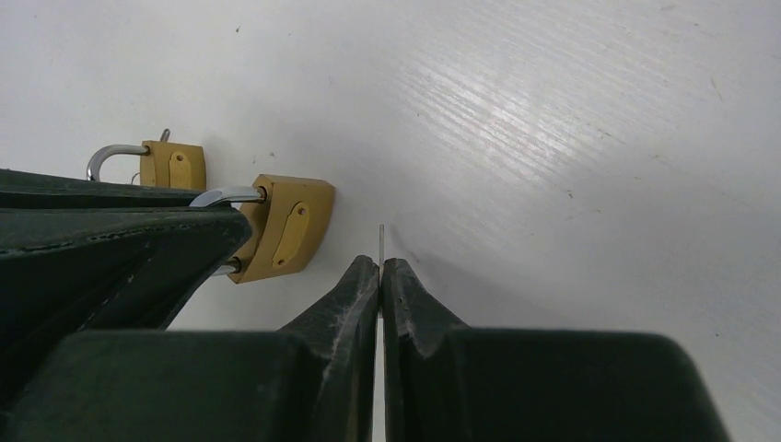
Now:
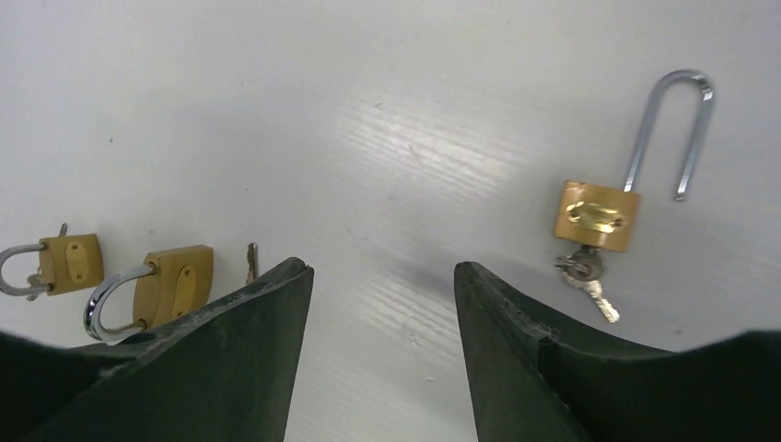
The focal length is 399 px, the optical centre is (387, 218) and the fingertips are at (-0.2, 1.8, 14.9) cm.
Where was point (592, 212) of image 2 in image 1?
out of view
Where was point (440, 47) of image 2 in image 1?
out of view
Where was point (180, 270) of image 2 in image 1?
[293, 205]
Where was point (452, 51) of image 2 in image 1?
out of view
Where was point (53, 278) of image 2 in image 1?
[154, 189]
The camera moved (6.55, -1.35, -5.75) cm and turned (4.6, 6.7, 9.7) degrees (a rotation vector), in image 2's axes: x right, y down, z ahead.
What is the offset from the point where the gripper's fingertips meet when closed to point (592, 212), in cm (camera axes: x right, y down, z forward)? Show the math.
Match in image 1: out of view, so can't triangulate
Depth by eye ~ 16.9 cm
Right of the camera = (x - centre x) * depth / focal length = (592 - 387) * 16.9 / 399 = 8.7 cm
Down from the camera = (y - centre y) * depth / focal length = (212 - 218) * 16.9 / 399 = -0.3 cm
From the fingertips = (right, down, depth) - fingertips = (8.7, -0.3, 16.9) - (-0.2, 1.8, 14.9) = (8.9, -2.1, 2.0) cm
Between the fingers? no
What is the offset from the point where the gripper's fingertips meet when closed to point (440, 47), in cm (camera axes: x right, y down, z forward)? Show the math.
Match in image 1: out of view, so can't triangulate
Depth by eye ~ 19.5 cm
Right of the camera = (x - centre x) * depth / focal length = (440 - 387) * 19.5 / 399 = 2.6 cm
Down from the camera = (y - centre y) * depth / focal length = (47 - 218) * 19.5 / 399 = -8.4 cm
From the fingertips = (right, down, depth) - fingertips = (2.6, -8.4, 19.5) - (-0.2, 1.8, 14.9) = (2.8, -10.2, 4.6) cm
Between the fingers? no
